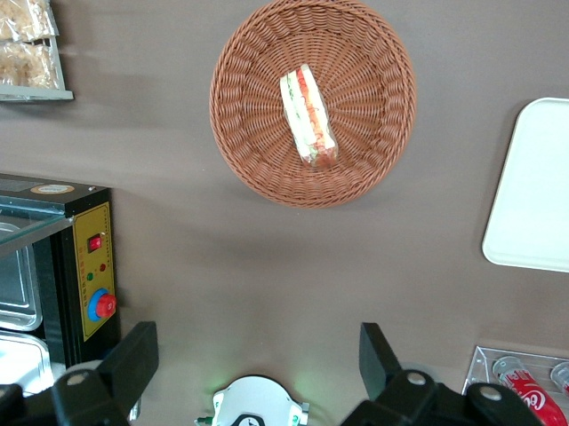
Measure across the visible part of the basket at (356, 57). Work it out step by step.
Real size ≈ 28.9 cm
Opposite edges: (210, 103), (414, 103)
Size in the image = 414 - 210 = 204 px
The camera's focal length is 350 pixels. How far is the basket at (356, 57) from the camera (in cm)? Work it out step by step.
Depth = focal length * real size / size in the image = 350 * 28.9 / 204 = 49.6 cm
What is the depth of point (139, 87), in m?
0.554
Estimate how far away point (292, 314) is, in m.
0.648
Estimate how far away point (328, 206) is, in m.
0.531
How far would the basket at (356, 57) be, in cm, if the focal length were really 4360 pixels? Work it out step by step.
Depth = focal length * real size / size in the image = 4360 * 28.9 / 204 = 617.7 cm
